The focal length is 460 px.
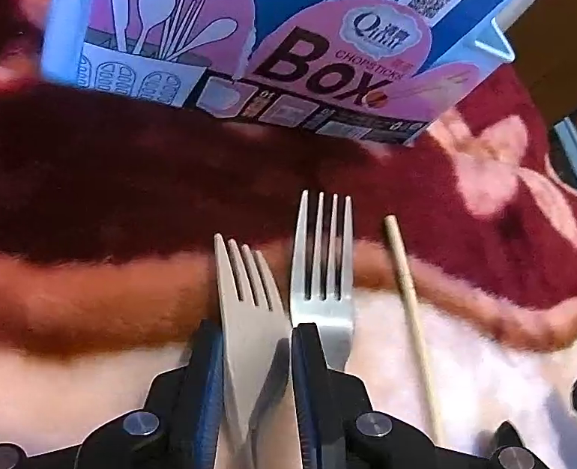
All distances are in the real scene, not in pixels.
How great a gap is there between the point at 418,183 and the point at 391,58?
74 mm

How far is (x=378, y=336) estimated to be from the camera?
0.156 metres

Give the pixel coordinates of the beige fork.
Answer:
(248, 318)

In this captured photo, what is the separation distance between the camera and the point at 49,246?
114mm

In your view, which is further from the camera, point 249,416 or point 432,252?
point 432,252

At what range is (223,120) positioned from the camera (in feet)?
0.564

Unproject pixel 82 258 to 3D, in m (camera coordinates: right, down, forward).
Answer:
(-0.056, 0.007, 0.118)

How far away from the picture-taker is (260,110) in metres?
0.174

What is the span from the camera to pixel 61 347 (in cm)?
10.4

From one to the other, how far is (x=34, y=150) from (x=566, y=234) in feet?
1.014

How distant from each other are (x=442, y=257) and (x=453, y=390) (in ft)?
0.194

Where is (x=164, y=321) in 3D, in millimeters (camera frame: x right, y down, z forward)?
(-34, 24, 122)

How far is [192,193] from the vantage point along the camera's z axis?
0.484 feet

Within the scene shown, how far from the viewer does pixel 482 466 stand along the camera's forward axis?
0.074 metres

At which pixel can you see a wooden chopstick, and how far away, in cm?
[413, 309], 16.7 cm

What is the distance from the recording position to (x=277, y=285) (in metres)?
0.145

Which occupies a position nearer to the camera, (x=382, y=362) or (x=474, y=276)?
(x=382, y=362)

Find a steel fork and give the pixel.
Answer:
[321,272]

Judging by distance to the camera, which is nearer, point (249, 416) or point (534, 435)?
point (249, 416)

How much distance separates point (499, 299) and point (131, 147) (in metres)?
0.172
